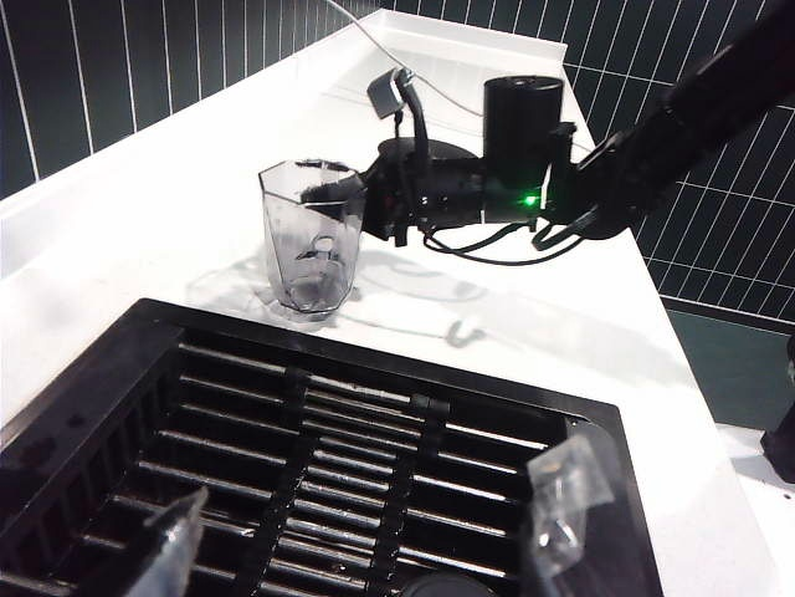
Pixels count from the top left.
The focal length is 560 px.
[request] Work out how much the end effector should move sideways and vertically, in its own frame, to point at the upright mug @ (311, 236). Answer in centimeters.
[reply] 6.7 centimetres left, 8.4 centimetres down
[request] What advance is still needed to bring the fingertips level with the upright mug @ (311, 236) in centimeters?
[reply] 32.6 centimetres
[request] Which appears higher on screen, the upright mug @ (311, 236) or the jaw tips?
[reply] the upright mug @ (311, 236)
